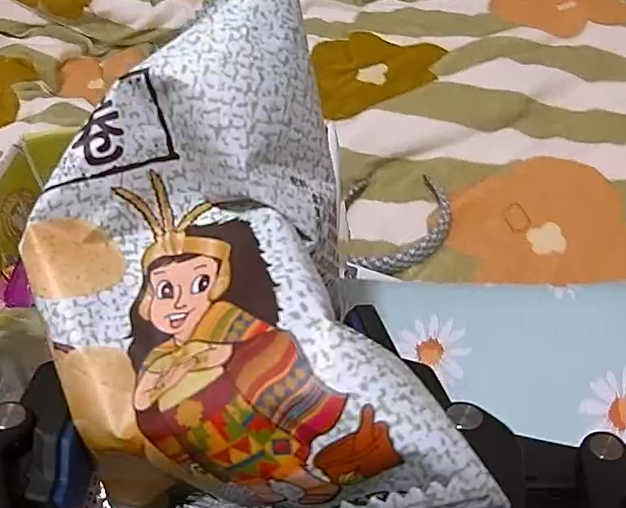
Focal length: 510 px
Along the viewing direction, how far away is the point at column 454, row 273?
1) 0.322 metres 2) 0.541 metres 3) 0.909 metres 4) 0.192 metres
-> 2)
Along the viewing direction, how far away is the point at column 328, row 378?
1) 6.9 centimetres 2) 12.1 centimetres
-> 1)
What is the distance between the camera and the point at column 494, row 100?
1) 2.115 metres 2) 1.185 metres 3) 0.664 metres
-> 3)
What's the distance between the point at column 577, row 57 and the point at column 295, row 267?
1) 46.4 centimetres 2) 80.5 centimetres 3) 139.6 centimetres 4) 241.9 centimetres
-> 2)
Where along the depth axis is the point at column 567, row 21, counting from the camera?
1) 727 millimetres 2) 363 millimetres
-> 1)
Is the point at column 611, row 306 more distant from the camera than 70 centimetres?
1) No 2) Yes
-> 1)
